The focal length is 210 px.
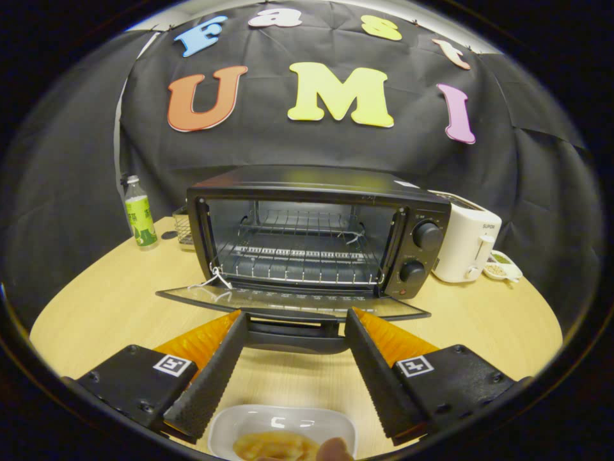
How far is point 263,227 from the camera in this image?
45.7 centimetres

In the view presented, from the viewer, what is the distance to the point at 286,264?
13.15 inches

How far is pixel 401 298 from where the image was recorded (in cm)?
28.1

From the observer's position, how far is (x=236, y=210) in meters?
0.35

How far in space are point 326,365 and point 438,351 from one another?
17.6 cm

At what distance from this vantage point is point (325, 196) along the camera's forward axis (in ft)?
0.72

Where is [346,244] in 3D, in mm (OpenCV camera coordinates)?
(78, 31, 407)

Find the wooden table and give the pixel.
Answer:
[96, 307]

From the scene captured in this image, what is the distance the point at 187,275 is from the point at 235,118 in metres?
0.55

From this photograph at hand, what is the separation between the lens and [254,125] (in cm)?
56.2

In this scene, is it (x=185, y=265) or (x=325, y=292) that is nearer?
(x=325, y=292)

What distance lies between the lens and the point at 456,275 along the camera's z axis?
12.59 inches

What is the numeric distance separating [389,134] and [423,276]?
55.4 cm

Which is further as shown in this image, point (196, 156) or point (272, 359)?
point (196, 156)

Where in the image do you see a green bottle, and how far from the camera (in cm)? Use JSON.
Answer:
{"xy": [140, 218], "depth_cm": 36.1}

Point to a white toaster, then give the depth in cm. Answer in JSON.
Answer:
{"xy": [467, 246], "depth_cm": 29.1}

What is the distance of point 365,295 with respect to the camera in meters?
0.29

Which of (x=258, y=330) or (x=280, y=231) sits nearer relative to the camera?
(x=258, y=330)

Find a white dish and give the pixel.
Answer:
(281,419)

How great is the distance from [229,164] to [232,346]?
24.36 inches

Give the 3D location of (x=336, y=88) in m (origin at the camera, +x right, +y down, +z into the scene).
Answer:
(0.103, -0.535, 0.530)
